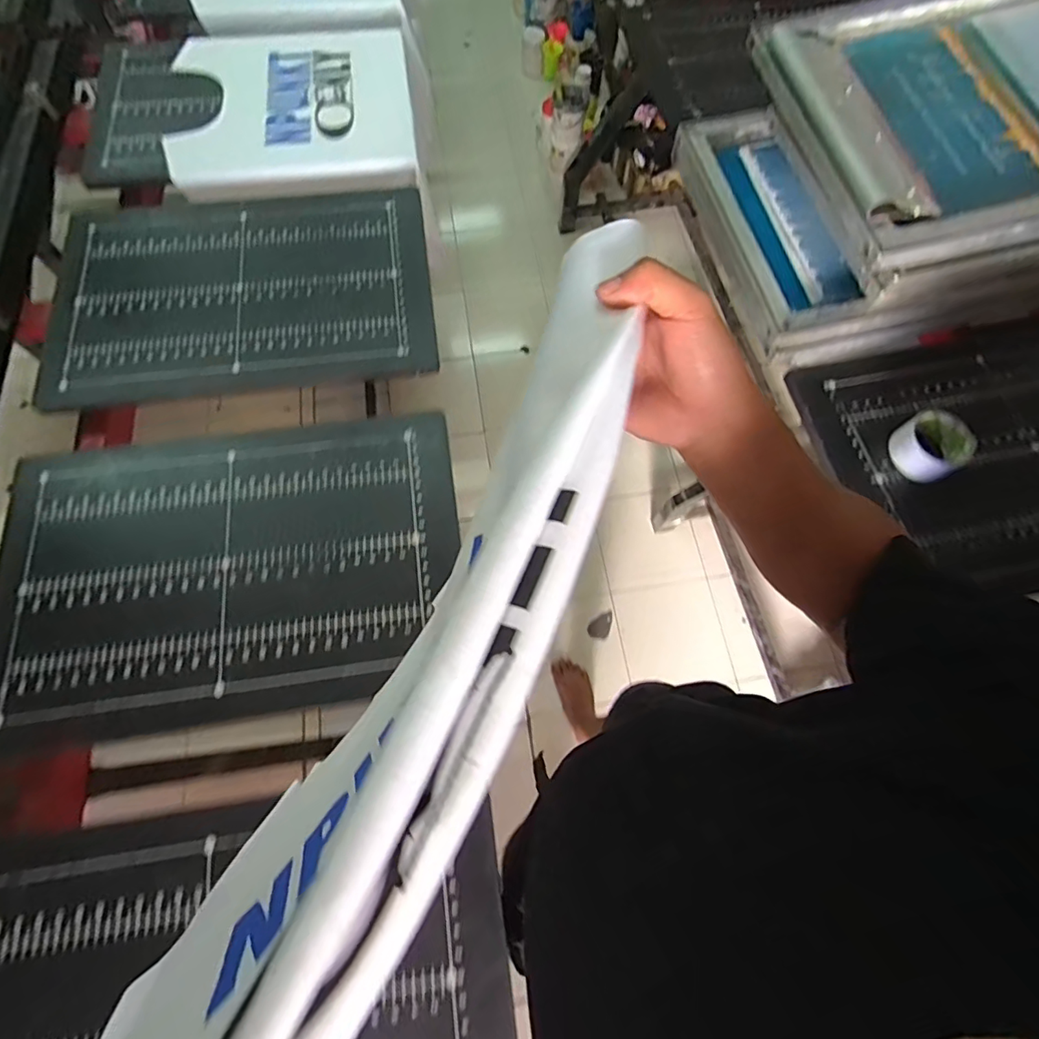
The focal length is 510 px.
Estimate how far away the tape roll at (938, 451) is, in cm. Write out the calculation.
Endpoints: (896, 470), (965, 423)
Real size ≈ 11.6 cm
Size in pixels = √((965 − 896)² + (470 − 423)²) = 83 px
Depth = focal length × real size ÷ size in pixels = 510 × 11.6 ÷ 83 = 71.3 cm
